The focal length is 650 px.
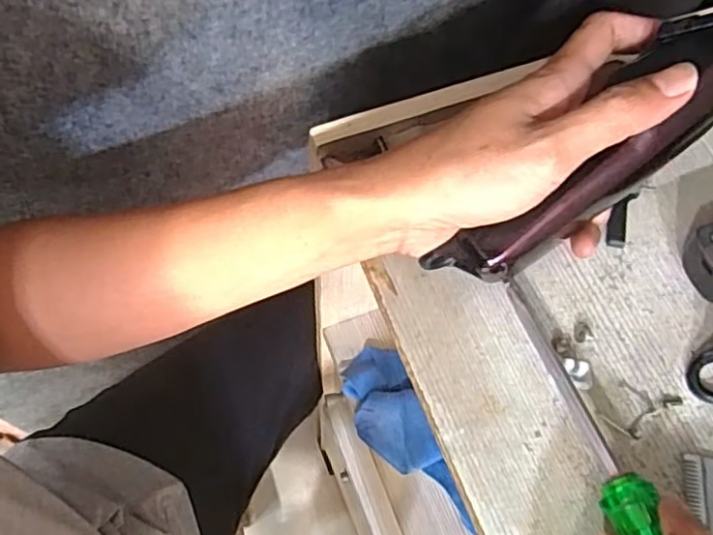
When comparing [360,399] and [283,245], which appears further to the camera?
[360,399]

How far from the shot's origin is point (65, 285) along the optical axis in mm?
347

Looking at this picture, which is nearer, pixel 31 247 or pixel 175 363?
pixel 31 247

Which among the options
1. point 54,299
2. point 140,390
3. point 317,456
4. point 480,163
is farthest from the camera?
point 317,456

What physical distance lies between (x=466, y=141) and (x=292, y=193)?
82 mm

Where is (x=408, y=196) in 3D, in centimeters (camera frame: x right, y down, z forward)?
(2.2, -3.1, 28.6)

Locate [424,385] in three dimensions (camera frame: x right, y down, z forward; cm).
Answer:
(3.2, 5.7, 31.2)

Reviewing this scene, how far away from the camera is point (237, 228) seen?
12.47 inches

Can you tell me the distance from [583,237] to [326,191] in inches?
4.91

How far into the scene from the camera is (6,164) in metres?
0.439

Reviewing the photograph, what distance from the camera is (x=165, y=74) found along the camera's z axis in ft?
1.432

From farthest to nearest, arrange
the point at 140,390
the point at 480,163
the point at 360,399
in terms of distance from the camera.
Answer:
the point at 140,390 → the point at 360,399 → the point at 480,163

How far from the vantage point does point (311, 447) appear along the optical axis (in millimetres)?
1146

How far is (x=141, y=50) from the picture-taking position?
0.411 m

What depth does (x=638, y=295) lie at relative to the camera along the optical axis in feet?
1.099

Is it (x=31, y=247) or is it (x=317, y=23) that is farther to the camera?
(x=317, y=23)

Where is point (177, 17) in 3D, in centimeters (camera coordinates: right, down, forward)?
(-11.2, -15.5, 40.1)

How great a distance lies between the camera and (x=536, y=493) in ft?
0.956

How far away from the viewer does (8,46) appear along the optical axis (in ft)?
1.205

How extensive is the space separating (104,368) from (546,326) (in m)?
0.635

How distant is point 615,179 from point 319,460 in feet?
3.112

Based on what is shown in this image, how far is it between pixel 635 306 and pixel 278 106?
300 millimetres

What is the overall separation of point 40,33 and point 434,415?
0.309 m
